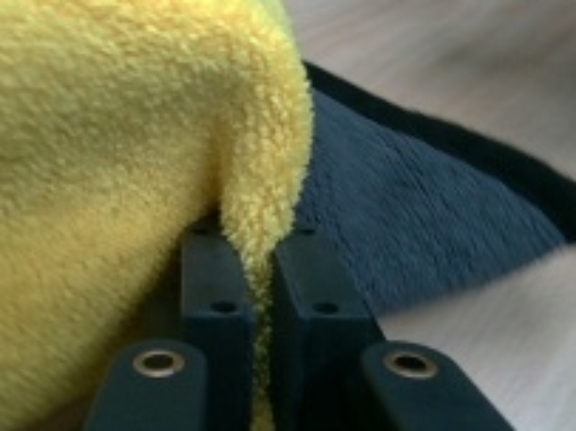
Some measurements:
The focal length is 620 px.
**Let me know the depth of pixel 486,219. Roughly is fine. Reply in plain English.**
The photo places pixel 486,219 at a depth of 18 centimetres.

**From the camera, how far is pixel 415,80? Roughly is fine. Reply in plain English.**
The camera is separated from pixel 415,80 by 22 centimetres.

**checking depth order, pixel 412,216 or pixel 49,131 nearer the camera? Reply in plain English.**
Looking at pixel 412,216 and pixel 49,131, what sits nearer the lens is pixel 49,131.

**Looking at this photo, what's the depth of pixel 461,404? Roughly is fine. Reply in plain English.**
The camera sees pixel 461,404 at a depth of 7 centimetres.

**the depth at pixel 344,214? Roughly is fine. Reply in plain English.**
Along the camera's viewing axis, pixel 344,214 is 17 centimetres out.

